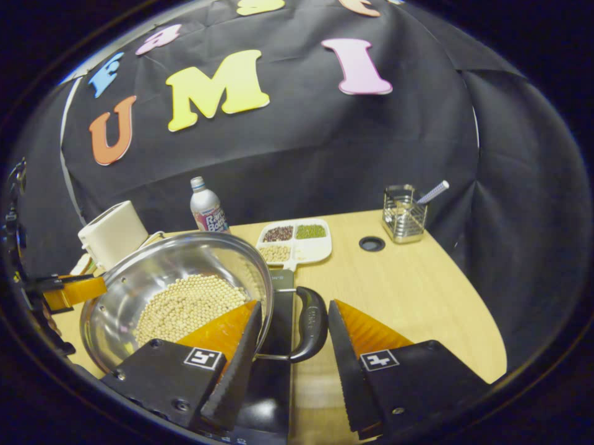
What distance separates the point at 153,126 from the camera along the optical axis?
1.612 ft

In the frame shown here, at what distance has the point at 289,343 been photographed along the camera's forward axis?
0.590 feet

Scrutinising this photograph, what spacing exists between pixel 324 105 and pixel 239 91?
0.27 metres

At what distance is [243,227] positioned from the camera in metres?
0.56

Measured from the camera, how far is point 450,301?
0.690 ft

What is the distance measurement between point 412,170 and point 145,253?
73.3 cm

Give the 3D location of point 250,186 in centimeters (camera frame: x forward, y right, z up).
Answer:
(62.8, -15.2, 13.5)

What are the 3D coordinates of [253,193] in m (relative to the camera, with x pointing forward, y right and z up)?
(0.640, -0.142, 0.111)

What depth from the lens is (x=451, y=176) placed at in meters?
0.53

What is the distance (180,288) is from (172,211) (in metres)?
0.57

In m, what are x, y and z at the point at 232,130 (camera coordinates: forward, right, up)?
(0.538, -0.199, 0.330)

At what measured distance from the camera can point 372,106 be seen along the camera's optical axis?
46.9cm

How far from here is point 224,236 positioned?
0.24 metres

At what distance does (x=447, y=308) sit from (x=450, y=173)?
564mm

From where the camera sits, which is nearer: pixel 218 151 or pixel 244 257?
pixel 244 257

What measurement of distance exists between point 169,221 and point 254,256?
2.263 feet

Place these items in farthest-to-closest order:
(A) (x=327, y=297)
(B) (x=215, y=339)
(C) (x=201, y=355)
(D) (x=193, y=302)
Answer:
(A) (x=327, y=297) → (D) (x=193, y=302) → (B) (x=215, y=339) → (C) (x=201, y=355)

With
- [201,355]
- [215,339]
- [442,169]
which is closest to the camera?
[201,355]

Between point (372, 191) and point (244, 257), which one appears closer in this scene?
point (244, 257)

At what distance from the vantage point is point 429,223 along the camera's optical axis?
63.7 cm

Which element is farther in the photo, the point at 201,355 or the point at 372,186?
the point at 372,186

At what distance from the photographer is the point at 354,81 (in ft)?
1.41

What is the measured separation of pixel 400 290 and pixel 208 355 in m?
0.29
